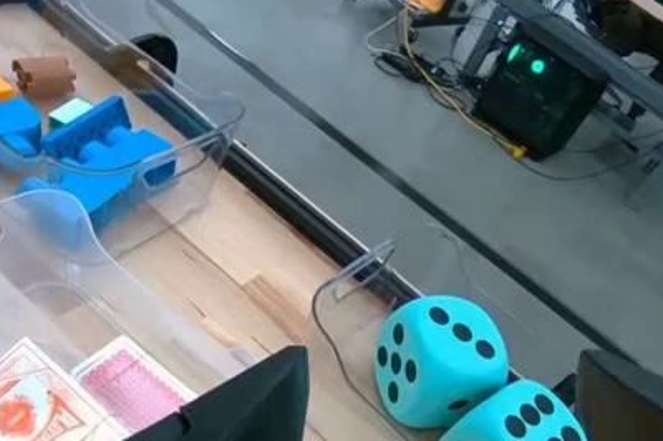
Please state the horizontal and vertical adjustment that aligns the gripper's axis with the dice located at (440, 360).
Move 0.022 metres to the right and 0.138 metres down.
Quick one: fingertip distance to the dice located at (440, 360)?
Distance is 0.284 metres.
